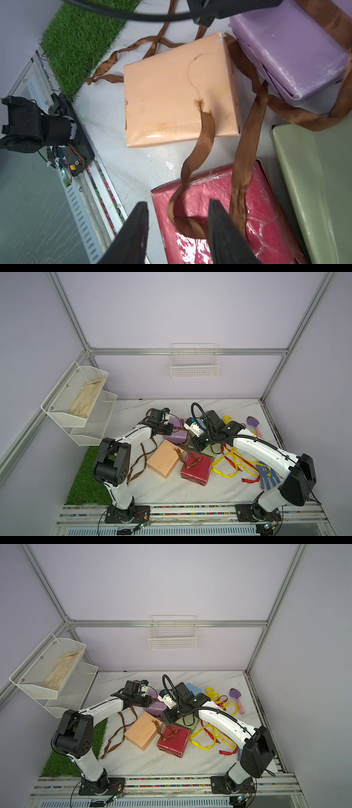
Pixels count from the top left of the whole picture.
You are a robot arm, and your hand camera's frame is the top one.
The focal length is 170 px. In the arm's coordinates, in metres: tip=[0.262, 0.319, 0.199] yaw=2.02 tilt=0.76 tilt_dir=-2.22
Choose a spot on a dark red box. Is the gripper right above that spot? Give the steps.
Dark red box: at (260, 228)
Spot straight below the gripper: (215, 180)
Error right in the image ≈ 0.042 m
Error up in the image ≈ -0.039 m
Image right, in the arm's axes = (cos(yaw), sin(yaw)) = (cos(2.02), sin(2.02)) = (-0.434, 0.901)
Image up, in the arm's axes = (-sin(yaw), cos(yaw)) = (-0.901, -0.434)
Move = error right × image right + error up × image up = 0.042 × (-0.434, 0.901) + (-0.039) × (-0.901, -0.434) = (0.017, 0.055) m
Target = tip + move = (0.262, 0.319) + (0.017, 0.055) = (0.279, 0.374) m
Length of the move = √(0.017² + 0.055²) = 0.058 m
Lined up (within 0.02 m)? 0.058 ≥ 0.02, so no
